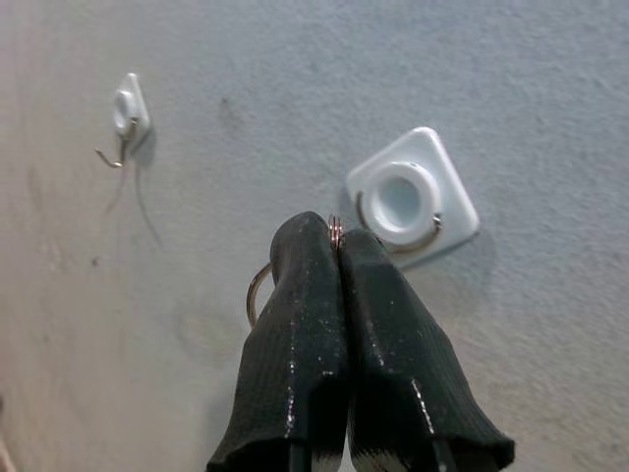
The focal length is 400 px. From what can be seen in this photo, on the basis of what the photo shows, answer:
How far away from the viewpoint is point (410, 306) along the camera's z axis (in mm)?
66

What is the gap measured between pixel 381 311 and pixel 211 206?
180mm

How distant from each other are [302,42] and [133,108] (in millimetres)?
142

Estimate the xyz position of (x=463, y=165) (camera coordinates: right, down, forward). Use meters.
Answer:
(0.049, -0.021, 0.129)

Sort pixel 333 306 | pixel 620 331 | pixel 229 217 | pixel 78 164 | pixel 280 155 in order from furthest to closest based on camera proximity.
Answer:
pixel 78 164 > pixel 229 217 > pixel 280 155 > pixel 620 331 > pixel 333 306

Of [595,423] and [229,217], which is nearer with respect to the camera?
[595,423]

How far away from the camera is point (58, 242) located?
1.444 feet

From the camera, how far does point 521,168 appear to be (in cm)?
11.8

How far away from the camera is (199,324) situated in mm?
250

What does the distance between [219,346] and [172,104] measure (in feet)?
0.489

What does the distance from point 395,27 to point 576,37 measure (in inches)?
2.23

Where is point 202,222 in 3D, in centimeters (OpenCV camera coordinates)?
(-6.6, -0.5, 23.5)

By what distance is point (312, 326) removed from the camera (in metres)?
0.061

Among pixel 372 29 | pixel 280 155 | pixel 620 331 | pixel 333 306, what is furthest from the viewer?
pixel 280 155

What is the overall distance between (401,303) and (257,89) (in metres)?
0.153

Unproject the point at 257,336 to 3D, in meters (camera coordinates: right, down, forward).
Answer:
(-0.009, 0.017, 0.064)

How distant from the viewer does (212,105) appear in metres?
0.215

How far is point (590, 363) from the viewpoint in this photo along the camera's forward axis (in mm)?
116

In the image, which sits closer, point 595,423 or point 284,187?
point 595,423

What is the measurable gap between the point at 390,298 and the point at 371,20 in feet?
0.387

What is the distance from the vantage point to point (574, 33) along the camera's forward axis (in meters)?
0.105

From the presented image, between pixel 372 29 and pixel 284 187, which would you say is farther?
pixel 284 187

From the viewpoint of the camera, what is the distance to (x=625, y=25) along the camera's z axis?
9.9cm
